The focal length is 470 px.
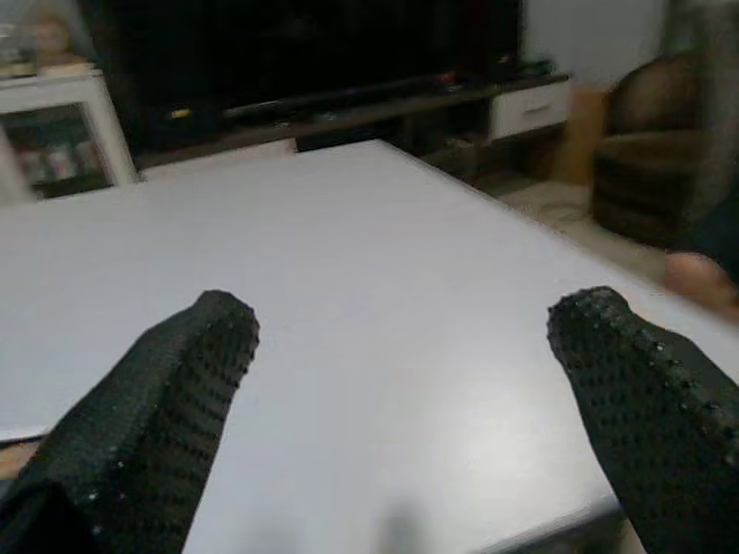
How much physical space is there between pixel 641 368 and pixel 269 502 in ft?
0.529

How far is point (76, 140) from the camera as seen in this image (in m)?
1.285

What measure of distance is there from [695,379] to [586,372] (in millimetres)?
26

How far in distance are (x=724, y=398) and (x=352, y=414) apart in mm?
182

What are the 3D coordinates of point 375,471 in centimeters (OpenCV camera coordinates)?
(0.4, 8.4, 19.9)

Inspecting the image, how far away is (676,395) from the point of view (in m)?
0.067

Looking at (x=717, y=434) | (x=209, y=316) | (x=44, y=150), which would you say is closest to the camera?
(x=717, y=434)

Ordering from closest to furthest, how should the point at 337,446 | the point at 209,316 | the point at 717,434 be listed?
the point at 717,434 < the point at 209,316 < the point at 337,446

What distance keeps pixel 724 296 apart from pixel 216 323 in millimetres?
991

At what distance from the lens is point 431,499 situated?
0.185 metres

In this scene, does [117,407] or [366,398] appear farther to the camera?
[366,398]

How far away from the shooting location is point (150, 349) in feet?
0.239

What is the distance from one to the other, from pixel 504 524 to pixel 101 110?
4.702ft

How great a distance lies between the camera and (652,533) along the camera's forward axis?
7.3 centimetres

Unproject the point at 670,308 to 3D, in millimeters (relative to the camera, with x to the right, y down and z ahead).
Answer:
(184, 22, 283)

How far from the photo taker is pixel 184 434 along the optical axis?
71mm

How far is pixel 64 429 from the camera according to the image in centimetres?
6.1

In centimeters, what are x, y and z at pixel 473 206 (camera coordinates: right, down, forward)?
(10.4, -6.5, 46.0)

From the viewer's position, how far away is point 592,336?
88mm

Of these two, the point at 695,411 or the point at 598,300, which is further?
the point at 598,300

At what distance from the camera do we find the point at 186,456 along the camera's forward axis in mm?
72

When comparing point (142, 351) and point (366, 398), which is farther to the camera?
point (366, 398)
